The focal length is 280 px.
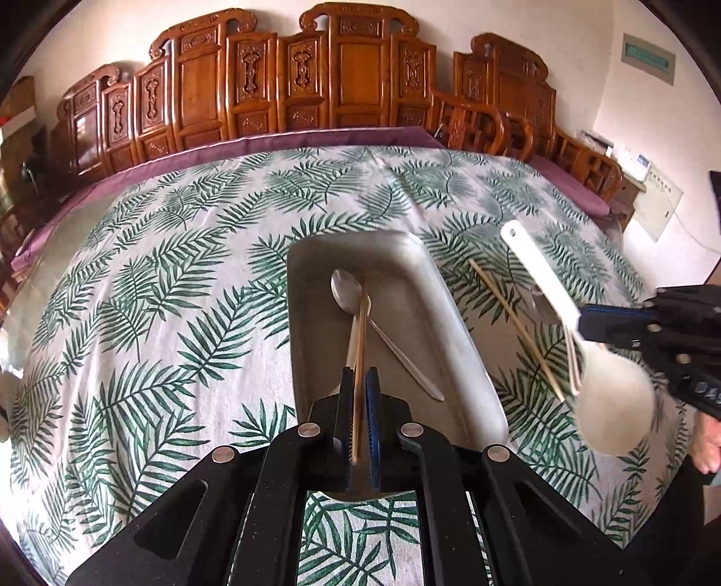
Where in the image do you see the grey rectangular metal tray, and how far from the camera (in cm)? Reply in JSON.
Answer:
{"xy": [315, 270], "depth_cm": 25.0}

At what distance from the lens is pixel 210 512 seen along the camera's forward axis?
4.4 centimetres

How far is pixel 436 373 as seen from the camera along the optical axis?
217 millimetres

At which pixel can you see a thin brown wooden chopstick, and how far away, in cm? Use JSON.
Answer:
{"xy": [360, 333], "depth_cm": 22.4}

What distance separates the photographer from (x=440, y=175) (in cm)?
47.3

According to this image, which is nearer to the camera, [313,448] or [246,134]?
[313,448]

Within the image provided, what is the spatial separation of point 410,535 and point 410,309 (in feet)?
0.635

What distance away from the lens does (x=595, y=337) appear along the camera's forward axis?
0.111 metres

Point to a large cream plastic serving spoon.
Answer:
(613, 405)

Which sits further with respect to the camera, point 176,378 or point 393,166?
point 393,166

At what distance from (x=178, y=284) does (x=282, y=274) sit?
12.4 cm

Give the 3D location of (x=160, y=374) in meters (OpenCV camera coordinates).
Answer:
(-0.179, 0.060, 0.196)

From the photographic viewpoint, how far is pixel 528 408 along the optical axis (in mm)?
199

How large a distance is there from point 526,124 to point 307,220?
2.705 ft

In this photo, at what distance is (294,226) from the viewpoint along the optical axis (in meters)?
0.334

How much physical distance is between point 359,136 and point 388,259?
2.925 ft

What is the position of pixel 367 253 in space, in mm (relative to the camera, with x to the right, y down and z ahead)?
(7, -50, 256)

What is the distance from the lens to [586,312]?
11.6cm

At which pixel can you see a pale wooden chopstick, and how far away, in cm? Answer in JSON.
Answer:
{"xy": [529, 341], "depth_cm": 24.1}

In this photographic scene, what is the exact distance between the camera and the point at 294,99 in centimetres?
89.4

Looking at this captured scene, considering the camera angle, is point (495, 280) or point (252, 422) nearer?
point (252, 422)
